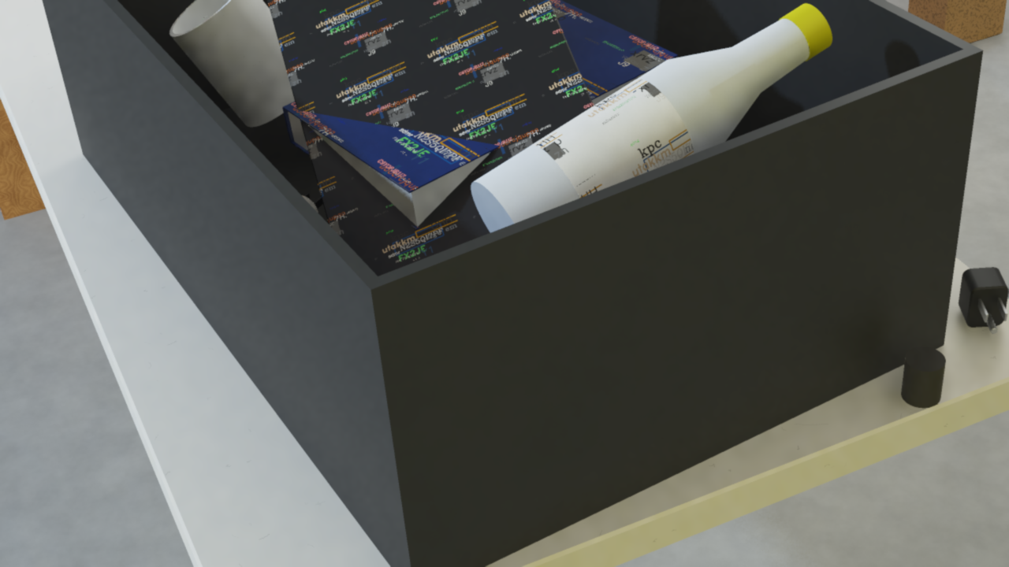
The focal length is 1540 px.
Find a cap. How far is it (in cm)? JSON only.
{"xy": [923, 377], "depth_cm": 96.3}
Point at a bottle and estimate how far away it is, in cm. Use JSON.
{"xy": [649, 121], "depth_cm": 86.8}
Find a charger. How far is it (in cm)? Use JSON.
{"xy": [984, 298], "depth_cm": 102.4}
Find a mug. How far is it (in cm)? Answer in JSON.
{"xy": [237, 55], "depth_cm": 117.4}
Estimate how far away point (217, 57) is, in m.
1.174
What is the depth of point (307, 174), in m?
1.248
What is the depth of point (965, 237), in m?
2.173
